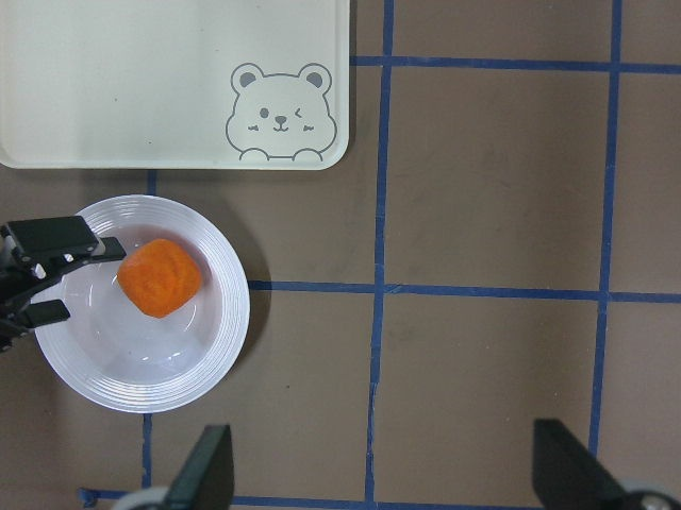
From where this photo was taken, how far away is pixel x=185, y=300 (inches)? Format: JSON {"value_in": 19.2}
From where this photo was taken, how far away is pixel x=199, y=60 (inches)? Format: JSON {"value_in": 20.2}
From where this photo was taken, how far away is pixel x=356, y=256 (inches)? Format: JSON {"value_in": 20.7}
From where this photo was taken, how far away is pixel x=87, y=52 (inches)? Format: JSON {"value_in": 20.3}
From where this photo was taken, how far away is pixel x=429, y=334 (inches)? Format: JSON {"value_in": 20.8}
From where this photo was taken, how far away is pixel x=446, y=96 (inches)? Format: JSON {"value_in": 20.2}
